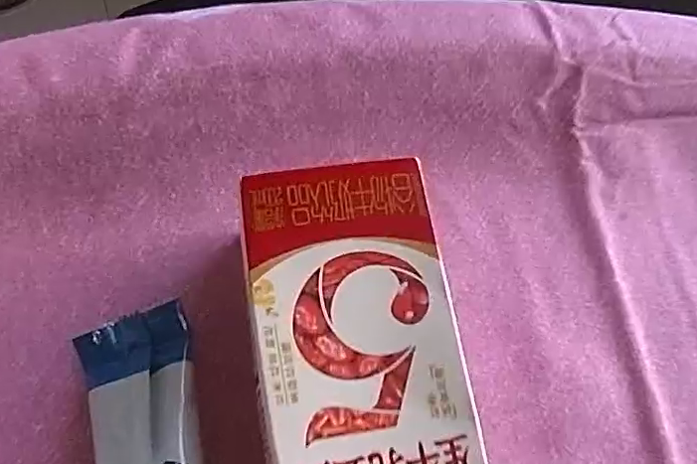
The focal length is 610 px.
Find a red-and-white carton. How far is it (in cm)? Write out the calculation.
Position in the image: (367, 407)
Edge pixels: (261, 394), (461, 349)
Size in the image = √((461 - 261)² + (394 - 349)²) = 205 px
Real size ≈ 5.1 cm
Depth = focal length · real size / size in the image = 610 · 5.1 / 205 = 15.2 cm
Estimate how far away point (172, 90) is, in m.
0.182
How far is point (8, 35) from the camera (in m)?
0.980
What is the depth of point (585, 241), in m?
0.218
